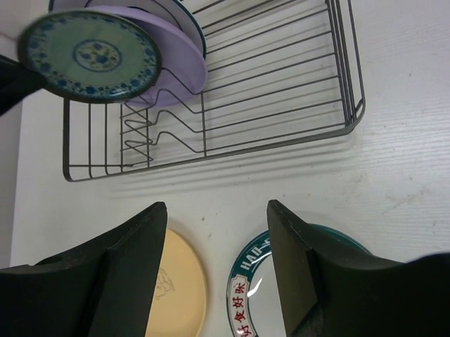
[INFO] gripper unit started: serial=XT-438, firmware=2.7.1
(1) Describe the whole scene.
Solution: A wire dish rack sits on a pale surface, with purple plates standing in it and a blue-patterned plate with a green edge held up near it. Two more plates, one cream or tan and one white with a dark green rim, lie on the surface below. Black gripper fingers come in from the bottom of the view.
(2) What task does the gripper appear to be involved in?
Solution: It seems to be moving plates into or out of a dish rack.
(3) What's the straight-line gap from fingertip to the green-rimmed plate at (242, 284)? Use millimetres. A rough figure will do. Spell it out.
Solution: Two hundred forty-five millimetres.
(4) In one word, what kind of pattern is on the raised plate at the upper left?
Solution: Floral
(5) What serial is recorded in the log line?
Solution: The serial recorded is XT-438.
